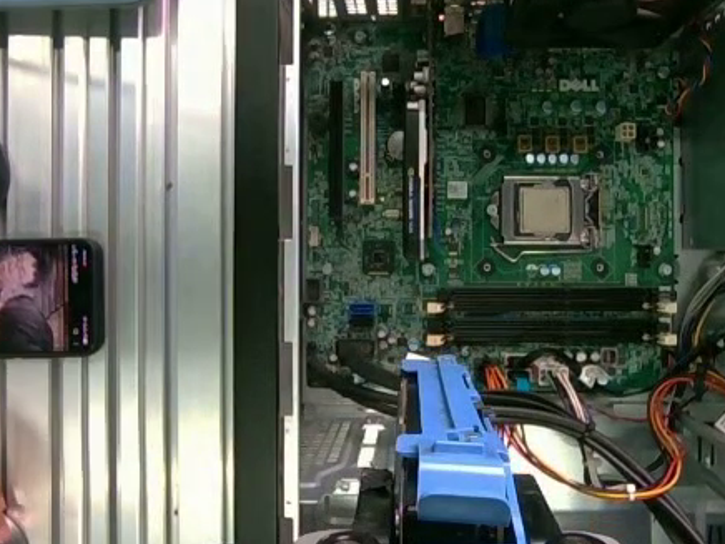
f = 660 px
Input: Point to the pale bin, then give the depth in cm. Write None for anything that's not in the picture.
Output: None
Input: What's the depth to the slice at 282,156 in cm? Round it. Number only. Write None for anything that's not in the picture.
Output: None
Input: Is point 424,123 in front of the blue carrier at 453,448, as seen from the camera? Write None for anything that's not in the picture.
Output: No
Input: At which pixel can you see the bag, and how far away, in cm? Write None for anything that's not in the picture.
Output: None
Input: From the viewpoint of this shot, is point 368,127 under 100 cm away?
Output: Yes
Input: Need depth of point 662,20 from the camera. Use cm. Round it. Number only.
Output: 33
